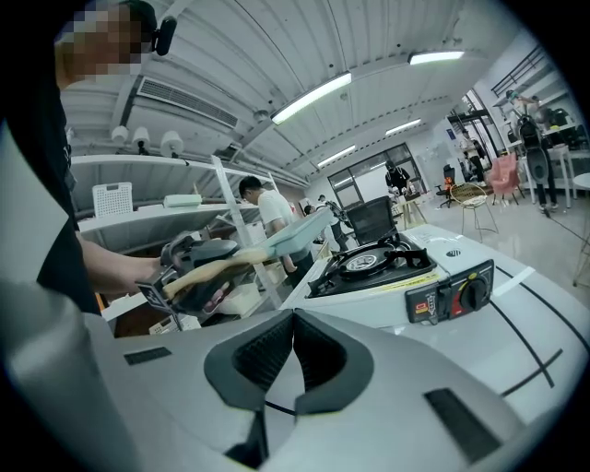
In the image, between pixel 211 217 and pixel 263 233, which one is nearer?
pixel 211 217

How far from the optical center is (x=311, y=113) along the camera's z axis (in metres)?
2.039

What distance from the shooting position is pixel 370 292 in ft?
0.578

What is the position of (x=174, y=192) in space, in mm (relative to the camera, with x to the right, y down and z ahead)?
(-1189, -442, 1078)

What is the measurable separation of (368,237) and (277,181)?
277.1 centimetres

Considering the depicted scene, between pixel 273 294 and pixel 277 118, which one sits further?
pixel 277 118

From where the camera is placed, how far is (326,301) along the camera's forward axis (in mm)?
206

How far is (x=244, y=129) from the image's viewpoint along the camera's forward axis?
6.128ft

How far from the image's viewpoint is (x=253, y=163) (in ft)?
7.873

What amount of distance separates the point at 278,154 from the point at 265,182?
1.622m

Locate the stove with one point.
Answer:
(378,262)

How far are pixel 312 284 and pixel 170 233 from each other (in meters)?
1.299

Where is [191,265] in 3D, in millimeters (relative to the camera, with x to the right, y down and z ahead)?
(-171, 46, 195)

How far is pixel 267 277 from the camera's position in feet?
3.932

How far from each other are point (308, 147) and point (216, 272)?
12.794ft

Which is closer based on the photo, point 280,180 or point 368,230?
point 368,230

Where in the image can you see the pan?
[300,230]

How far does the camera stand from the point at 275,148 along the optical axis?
2.750 m

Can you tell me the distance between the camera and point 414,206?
202.6 cm
